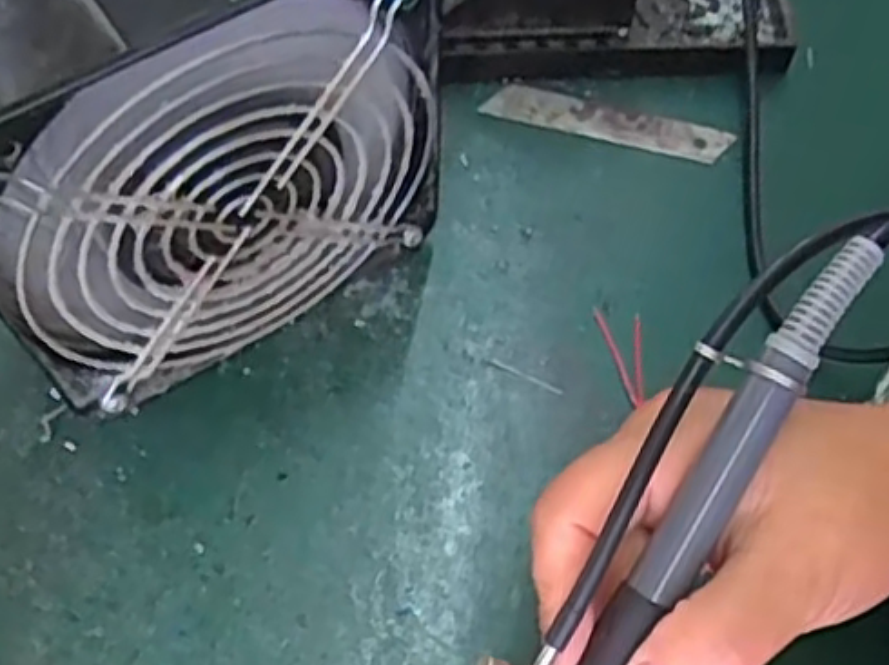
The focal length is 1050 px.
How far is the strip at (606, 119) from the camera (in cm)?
43.6
